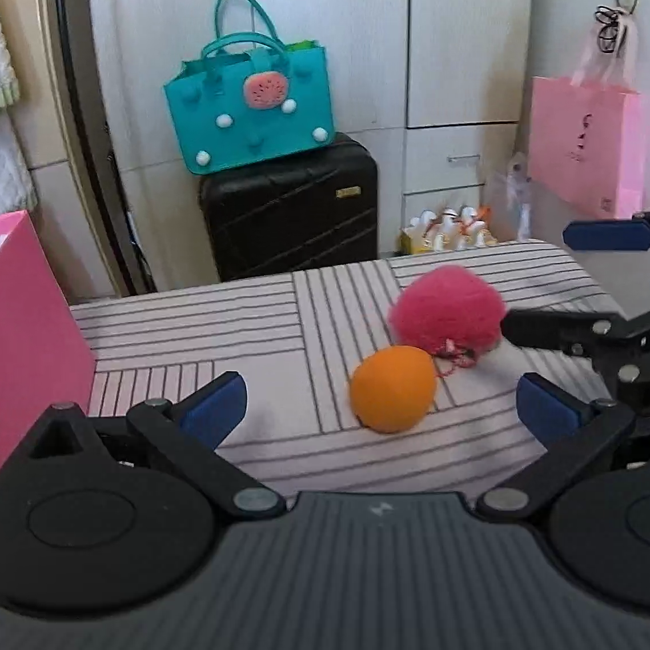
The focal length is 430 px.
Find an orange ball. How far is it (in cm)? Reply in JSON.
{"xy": [393, 387], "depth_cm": 19.1}
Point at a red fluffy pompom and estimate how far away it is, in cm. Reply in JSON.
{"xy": [450, 315], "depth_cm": 23.1}
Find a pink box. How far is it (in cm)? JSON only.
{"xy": [15, 353], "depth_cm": 13.4}
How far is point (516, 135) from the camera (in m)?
1.14
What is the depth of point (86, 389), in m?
0.20
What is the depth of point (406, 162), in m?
1.09
